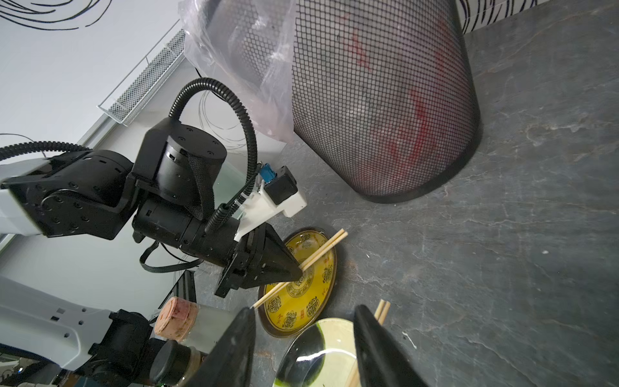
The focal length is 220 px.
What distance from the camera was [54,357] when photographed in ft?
0.969

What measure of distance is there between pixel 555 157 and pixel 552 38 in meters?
0.175

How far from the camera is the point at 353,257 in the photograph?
0.919ft

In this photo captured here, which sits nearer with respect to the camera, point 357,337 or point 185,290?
point 357,337

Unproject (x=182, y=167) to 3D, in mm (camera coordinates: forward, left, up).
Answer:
(194, 108, 21)

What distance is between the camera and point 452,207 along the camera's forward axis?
0.230 m

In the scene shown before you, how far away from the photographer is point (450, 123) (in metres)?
0.215

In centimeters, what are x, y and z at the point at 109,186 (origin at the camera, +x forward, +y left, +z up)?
(20.6, 18.5, 0.5)

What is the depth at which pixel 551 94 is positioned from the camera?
0.224m

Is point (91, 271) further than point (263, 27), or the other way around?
point (91, 271)

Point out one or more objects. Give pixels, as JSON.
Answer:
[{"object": "lined black mesh bin", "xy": [385, 100]}]

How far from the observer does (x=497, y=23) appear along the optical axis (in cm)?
33.7

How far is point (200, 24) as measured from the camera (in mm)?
160

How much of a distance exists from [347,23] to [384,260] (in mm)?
216

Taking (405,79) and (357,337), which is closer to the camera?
(357,337)

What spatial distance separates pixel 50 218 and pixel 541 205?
41.9 cm

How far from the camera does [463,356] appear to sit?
16.2 cm

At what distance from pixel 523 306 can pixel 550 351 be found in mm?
25
